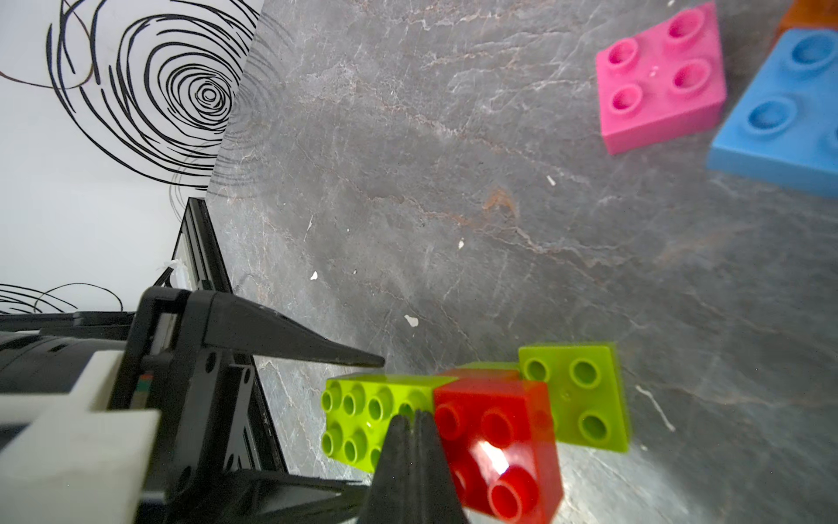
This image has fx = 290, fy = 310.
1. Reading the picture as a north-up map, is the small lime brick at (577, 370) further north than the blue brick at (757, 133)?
no
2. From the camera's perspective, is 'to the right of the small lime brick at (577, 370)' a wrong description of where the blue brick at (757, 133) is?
no
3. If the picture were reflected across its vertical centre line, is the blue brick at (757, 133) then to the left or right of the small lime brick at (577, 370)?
left
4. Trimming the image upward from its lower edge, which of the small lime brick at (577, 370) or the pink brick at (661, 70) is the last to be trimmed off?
the pink brick
